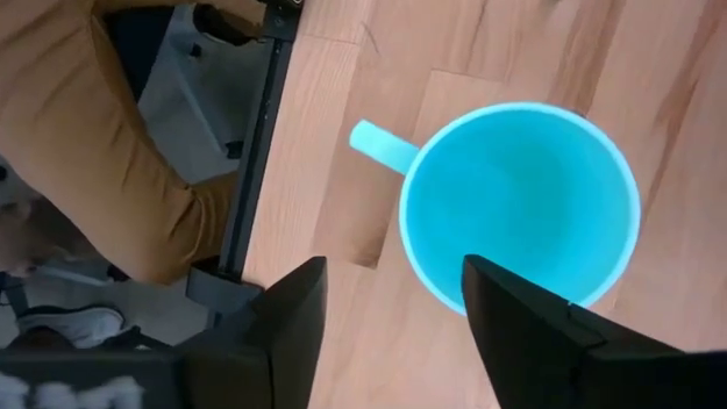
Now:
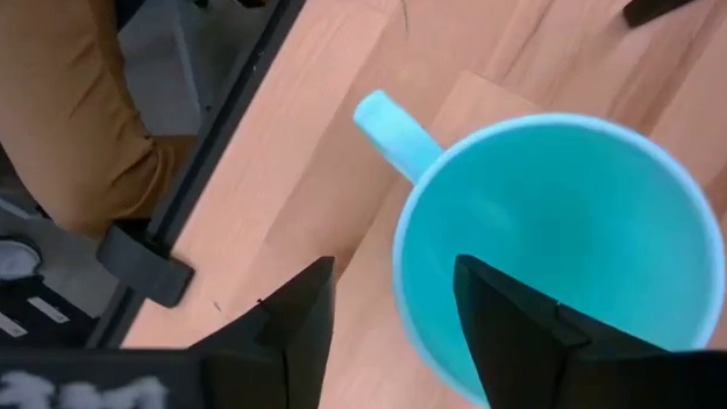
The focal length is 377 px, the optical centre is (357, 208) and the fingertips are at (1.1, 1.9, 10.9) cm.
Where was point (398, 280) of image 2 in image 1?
[413, 261]
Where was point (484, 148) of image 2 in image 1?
[453, 139]
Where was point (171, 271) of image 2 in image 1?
[246, 292]
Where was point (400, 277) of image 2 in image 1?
[414, 258]
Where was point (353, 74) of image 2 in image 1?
[344, 102]
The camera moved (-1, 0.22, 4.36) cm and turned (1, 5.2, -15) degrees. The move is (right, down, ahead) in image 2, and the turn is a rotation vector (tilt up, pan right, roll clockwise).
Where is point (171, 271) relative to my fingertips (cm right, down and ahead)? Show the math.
Match in image 1: (246, 292)
Lens distortion: small, but the point shifts too little to triangulate reliably
Depth by eye ≈ 20.9 cm
Right of the camera = (x - centre x) · depth / focal length = (171 - 357) · 20.9 / 377 = -10.3 cm
Down from the camera = (y - centre y) · depth / focal length = (271 - 208) · 20.9 / 377 = 3.5 cm
Offset = (right, down, depth) - fingertips = (-10.3, 3.5, 20.9) - (1.1, 1.9, 10.9) = (-11.4, 1.6, 10.0) cm
If I closed now, would that point be between the fingertips? no
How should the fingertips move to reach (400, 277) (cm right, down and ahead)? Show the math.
Match in image 1: (414, 258)
Lens distortion: small
Without the rotation = (414, 258) rotated by (-1, -5.2, 15) degrees = (364, 273)
Shift in x = 364 - 400 = -36 px
Pixels from centre = 364 - 357 = 7 px
Depth = (focal length · move right - pixels from centre · move ahead) / shift = (377 · (-1) - 7 · 4.36) / (-36) = (-377 - 30.52) / (-36) = -407.52 / (-36) = 11.3 cm
Right of the camera = (x - centre x) · depth / focal length = (400 - 357) · 11.3 / 377 = 1.3 cm
Down from the camera = (y - centre y) · depth / focal length = (277 - 208) · 11.3 / 377 = 2.1 cm
Offset = (right, down, depth) - fingertips = (1.3, 2.1, 11.3) - (1.1, 1.9, 10.9) = (0.2, 0.2, 0.4) cm
If I closed now, would that point be between the fingertips? yes
